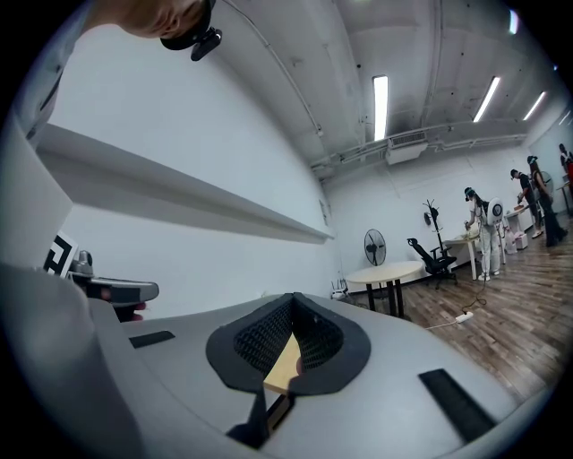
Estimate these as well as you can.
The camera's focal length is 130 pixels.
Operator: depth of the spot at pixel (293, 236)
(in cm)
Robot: Roughly 155.4 centimeters from the viewpoint.
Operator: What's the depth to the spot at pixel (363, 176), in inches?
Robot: 125.6 inches, roughly.
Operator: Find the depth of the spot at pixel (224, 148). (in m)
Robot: I'd estimate 0.652 meters.
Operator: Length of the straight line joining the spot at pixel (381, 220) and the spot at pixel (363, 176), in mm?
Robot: They're about 1275 millimeters apart.
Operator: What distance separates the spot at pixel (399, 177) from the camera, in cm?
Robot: 273.0 centimeters from the camera.
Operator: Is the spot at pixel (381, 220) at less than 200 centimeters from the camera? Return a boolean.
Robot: False
